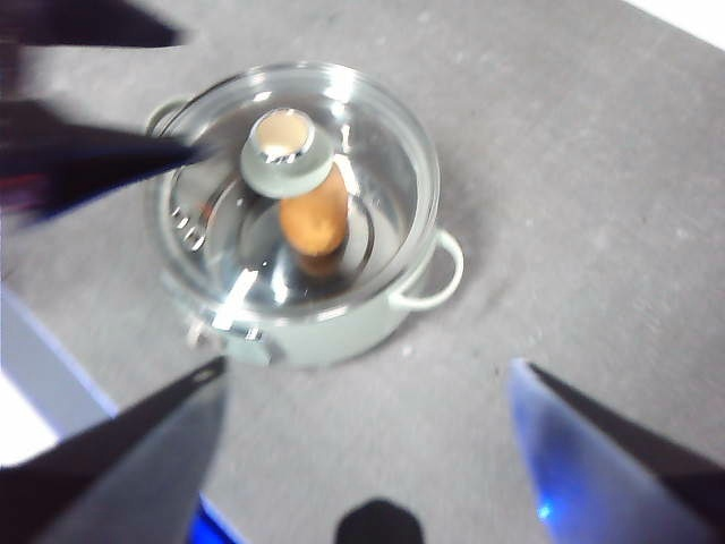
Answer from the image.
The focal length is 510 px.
If I drew a straight line from the spot at pixel (288, 272) to the pot @ (339, 329), how long would it be? Report lengths in mm. Use a full sentence.
From the spot at pixel (288, 272) to the pot @ (339, 329) it is 118 mm.
how far away is the pot @ (339, 329) from the camera in this shot
Report lengths in mm. Use a full sentence.
In this image, the depth of the pot @ (339, 329) is roughly 396 mm.
Checking: how far is the potato @ (314, 223) from my camera right now? Report lengths in mm. Use a full sentence.
The distance between the lens and the potato @ (314, 223) is 442 mm.
Quick one: the spot at pixel (517, 444) or the spot at pixel (690, 129), which is farther out from the camera? Use a full sentence.
Between the spot at pixel (690, 129) and the spot at pixel (517, 444), the more distant from the lens is the spot at pixel (690, 129).
